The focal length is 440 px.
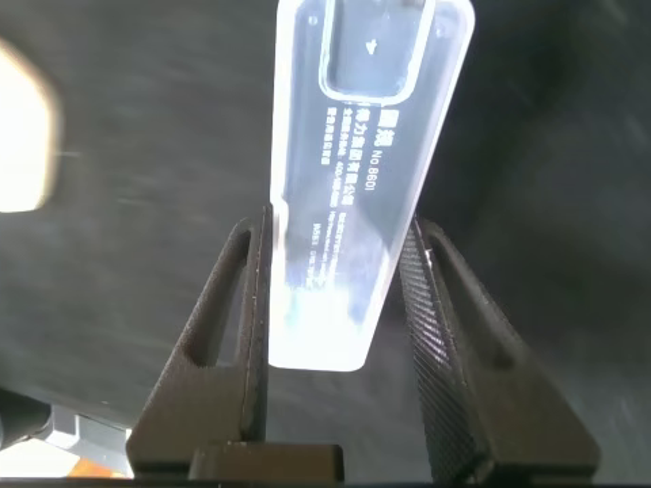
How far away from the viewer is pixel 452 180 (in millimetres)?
152

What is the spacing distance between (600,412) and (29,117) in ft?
0.936

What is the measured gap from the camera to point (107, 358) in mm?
330

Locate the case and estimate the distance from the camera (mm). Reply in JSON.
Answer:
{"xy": [366, 136], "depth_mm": 99}

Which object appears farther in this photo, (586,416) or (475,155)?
(586,416)

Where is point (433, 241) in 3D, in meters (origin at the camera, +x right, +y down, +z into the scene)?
(0.027, -0.001, 0.115)

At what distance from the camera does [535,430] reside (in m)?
0.071

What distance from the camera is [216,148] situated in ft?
0.587

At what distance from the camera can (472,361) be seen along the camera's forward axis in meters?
0.082

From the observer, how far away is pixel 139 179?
208mm

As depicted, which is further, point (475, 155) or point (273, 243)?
point (475, 155)

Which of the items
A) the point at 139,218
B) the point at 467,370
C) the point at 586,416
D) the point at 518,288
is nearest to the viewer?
the point at 467,370

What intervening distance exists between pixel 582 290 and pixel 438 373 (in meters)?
0.099

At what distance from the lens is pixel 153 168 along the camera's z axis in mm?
198

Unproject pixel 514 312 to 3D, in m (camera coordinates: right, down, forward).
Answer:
(0.074, 0.027, 0.176)

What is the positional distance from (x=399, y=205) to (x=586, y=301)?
9.5cm

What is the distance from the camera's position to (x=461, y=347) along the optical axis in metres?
0.085

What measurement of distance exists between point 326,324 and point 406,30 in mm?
88
